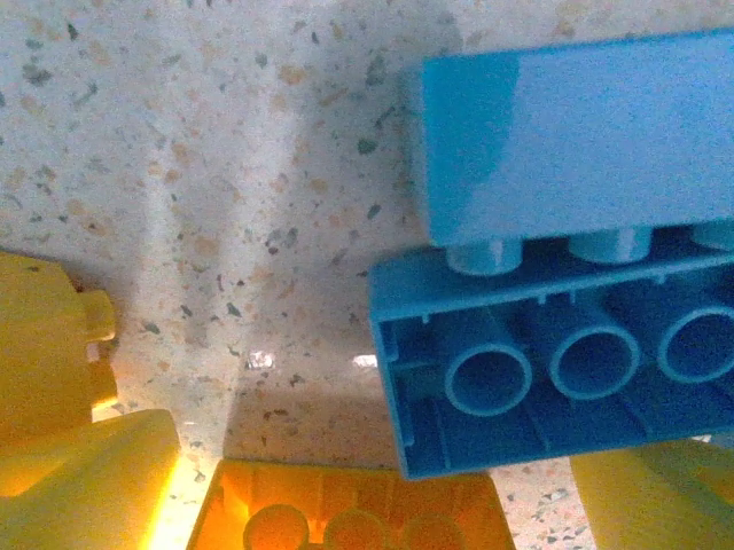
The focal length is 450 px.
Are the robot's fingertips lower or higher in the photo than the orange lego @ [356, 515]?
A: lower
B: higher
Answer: B
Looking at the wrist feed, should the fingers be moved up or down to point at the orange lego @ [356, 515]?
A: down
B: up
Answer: A
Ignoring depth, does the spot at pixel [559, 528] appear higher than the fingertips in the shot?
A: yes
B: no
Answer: B
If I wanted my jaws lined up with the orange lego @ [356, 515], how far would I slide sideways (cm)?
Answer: Left by 0.3 centimetres
